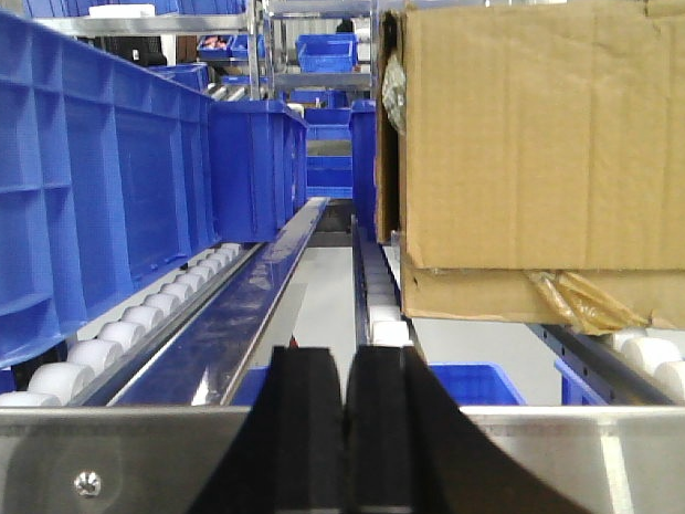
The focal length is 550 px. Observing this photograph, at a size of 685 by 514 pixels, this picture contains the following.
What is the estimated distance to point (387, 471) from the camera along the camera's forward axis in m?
0.079

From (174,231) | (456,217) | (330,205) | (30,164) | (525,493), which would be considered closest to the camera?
(525,493)

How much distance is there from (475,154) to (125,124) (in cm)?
24.3

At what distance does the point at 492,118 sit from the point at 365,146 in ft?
1.111

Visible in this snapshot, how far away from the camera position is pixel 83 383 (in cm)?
28.5

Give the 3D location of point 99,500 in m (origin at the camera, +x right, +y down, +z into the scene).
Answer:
(-0.092, 0.092, 0.211)

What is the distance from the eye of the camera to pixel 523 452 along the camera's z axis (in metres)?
0.220

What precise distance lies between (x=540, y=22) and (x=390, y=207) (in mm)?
146

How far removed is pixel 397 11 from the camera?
0.335m

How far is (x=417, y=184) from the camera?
0.330 metres

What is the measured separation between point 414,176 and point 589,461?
178mm

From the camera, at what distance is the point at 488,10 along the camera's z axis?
31.2 cm

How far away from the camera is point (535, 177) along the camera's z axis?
12.73 inches

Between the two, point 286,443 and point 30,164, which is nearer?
point 286,443

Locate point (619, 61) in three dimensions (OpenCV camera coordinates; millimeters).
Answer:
(157, -111, 308)

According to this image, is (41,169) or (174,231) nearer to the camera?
(41,169)

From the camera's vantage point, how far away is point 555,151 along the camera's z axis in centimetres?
32.0

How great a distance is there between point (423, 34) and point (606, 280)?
0.185 m

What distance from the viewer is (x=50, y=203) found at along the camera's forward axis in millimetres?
289

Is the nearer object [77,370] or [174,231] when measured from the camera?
[77,370]

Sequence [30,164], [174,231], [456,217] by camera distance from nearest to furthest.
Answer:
[30,164] < [456,217] < [174,231]

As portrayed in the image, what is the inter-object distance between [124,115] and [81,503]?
26.5cm

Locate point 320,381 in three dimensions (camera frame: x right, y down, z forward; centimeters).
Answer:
(-0.4, 2.3, 9.9)
